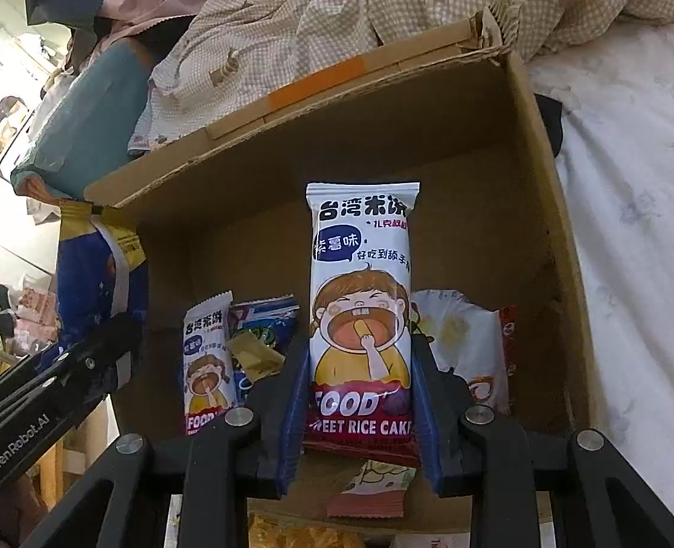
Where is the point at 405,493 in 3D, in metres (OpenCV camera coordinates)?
(0.030, 0.101, 0.147)

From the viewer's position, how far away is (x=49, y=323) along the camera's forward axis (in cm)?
176.5

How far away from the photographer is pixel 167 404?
260mm

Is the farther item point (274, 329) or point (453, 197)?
point (274, 329)

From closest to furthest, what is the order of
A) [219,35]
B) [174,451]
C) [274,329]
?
[174,451] < [274,329] < [219,35]

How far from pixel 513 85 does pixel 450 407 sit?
0.12 metres

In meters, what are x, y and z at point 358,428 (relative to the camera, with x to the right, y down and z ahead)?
(0.006, 0.044, 0.100)

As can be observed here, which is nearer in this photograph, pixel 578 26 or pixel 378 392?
pixel 378 392

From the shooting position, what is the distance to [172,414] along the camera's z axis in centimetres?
26.1

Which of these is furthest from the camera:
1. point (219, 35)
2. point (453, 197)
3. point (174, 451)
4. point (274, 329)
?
point (219, 35)

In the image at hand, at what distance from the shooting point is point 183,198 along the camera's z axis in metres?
0.22

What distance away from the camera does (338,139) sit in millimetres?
175

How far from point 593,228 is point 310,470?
238 mm

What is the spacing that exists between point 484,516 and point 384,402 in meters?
0.05

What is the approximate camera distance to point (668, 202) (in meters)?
0.17

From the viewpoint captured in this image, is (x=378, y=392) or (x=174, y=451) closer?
(x=174, y=451)

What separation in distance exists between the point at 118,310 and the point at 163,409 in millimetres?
126

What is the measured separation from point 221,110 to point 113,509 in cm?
57.8

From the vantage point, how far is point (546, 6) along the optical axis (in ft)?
0.73

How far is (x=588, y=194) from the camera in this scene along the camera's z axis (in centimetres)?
21.1

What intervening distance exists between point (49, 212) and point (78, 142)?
1.462 ft

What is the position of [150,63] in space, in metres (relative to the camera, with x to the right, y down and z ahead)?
(-0.455, -0.491, 0.704)

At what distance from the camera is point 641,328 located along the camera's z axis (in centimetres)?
16.6
